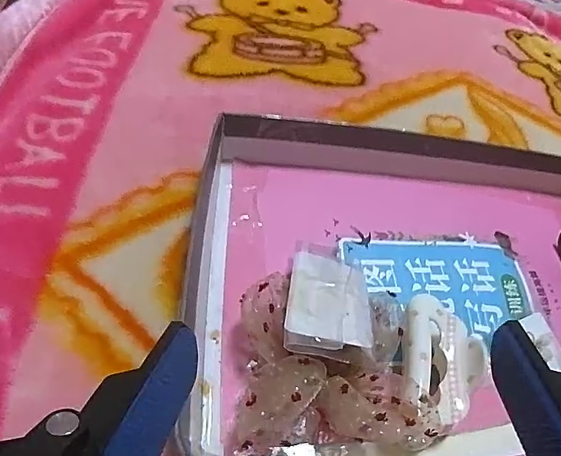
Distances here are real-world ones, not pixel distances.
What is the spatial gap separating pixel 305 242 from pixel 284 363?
3.84 inches

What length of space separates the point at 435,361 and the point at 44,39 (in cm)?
41.2

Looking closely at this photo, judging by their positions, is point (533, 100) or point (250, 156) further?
point (533, 100)

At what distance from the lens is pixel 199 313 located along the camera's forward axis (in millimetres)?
228

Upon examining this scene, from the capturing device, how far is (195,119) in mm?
344

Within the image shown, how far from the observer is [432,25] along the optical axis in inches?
20.27

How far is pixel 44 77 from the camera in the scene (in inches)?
13.83

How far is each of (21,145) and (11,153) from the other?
10 mm

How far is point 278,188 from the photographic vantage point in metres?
0.31

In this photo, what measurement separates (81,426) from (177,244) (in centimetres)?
20.5

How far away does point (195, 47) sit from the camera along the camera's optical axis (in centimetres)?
40.6

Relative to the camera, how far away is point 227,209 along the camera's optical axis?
293mm

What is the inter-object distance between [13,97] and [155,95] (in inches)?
4.84

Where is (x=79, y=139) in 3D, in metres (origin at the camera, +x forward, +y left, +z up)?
(0.317, 0.147, 0.062)

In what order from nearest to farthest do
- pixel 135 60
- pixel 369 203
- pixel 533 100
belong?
pixel 369 203 → pixel 135 60 → pixel 533 100

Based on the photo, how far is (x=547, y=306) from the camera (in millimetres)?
268

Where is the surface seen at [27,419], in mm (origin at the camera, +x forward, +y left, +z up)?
(193, 125, -92)

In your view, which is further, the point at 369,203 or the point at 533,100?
the point at 533,100

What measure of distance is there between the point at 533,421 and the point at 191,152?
0.929ft

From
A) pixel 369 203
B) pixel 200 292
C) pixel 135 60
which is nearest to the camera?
pixel 200 292

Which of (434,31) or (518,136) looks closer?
(518,136)

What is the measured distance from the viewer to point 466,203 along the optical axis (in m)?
0.32

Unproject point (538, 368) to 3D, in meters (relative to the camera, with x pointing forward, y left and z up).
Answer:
(0.083, -0.052, -0.029)
